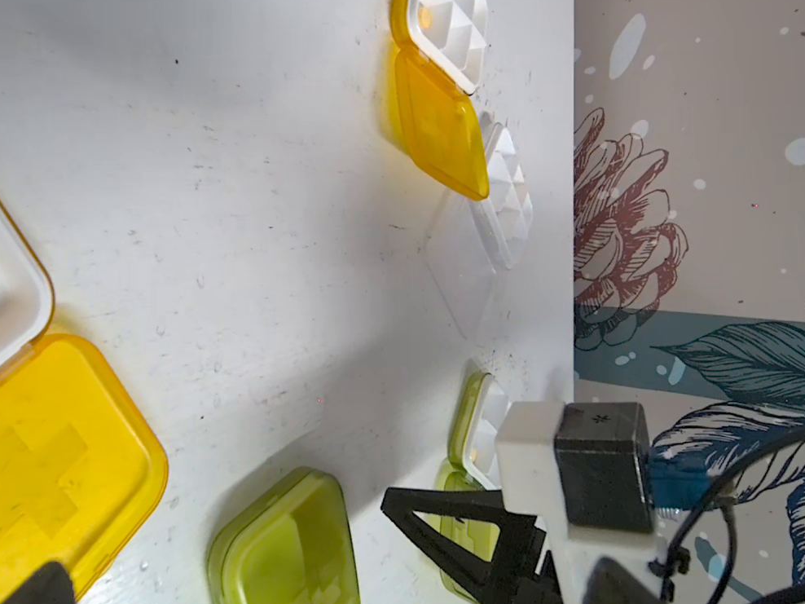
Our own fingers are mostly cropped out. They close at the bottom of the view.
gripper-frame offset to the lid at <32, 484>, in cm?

8.9 left, 4.2 down, 6.0 forward

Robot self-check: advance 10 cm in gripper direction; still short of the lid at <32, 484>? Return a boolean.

False

